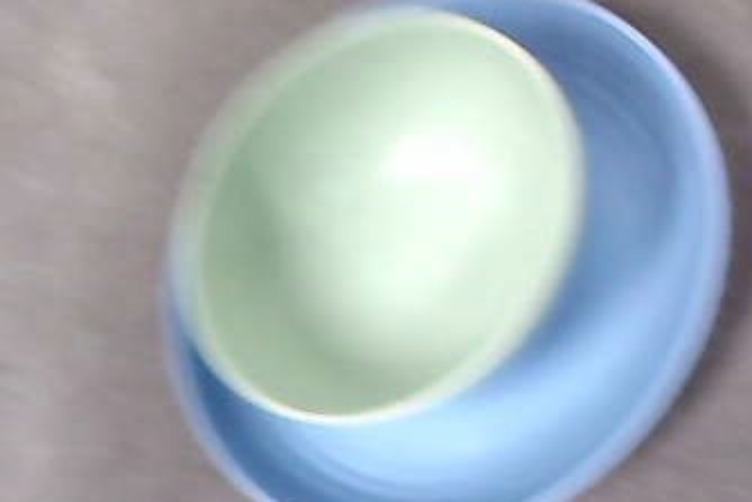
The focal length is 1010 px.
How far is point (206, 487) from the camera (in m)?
0.389
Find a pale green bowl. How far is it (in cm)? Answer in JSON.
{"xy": [377, 232], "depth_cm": 37.5}
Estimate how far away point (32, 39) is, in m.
0.491
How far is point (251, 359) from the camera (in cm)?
33.3
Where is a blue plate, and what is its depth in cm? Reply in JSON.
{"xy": [467, 469], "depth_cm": 33.7}
